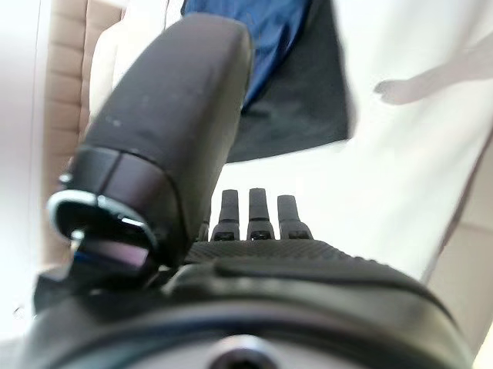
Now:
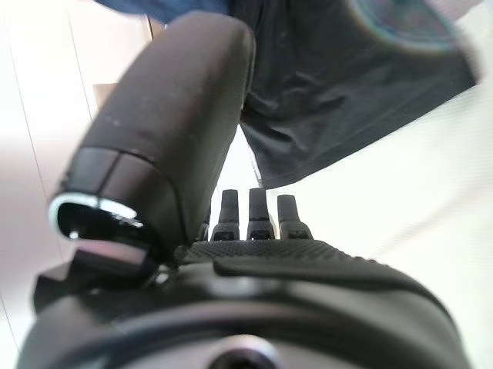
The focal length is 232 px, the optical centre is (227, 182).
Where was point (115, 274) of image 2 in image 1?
on the gripper
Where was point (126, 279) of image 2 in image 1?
on the gripper
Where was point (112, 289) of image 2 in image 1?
on the gripper
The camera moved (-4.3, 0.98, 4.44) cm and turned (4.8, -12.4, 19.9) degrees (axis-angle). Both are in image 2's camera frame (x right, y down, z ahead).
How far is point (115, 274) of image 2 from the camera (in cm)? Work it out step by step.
Same point in image 1: it moves with the camera, so can't triangulate
Depth ≈ 5.1 cm
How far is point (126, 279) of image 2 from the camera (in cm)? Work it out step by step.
Same point in image 1: it moves with the camera, so can't triangulate
Depth ≈ 5.1 cm
